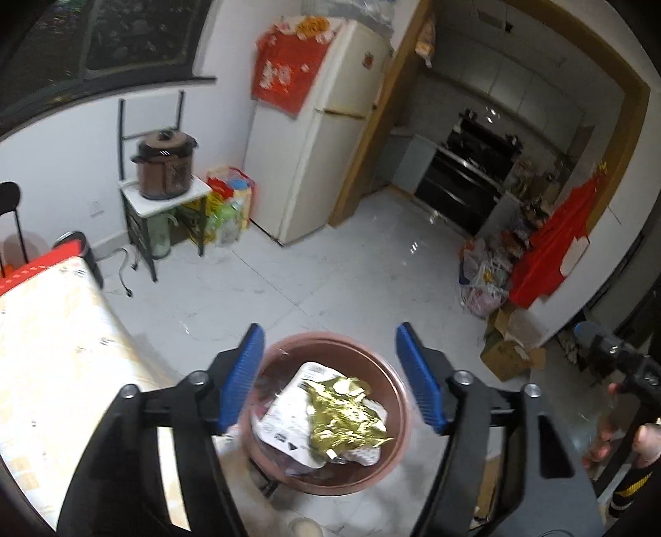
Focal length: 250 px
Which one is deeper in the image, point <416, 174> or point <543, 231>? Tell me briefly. Between point <543, 231> and point <416, 174>, the object deeper in the scene is point <416, 174>.
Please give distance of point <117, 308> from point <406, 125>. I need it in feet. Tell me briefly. A string stretched from point <117, 308> to point <406, 125> would measure 11 feet.
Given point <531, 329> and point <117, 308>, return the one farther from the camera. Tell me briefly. Comparing how far point <531, 329> and point <117, 308> are from the camera, the farther is point <531, 329>.
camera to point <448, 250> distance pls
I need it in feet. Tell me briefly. The camera is separated from point <448, 250> by 8 feet.
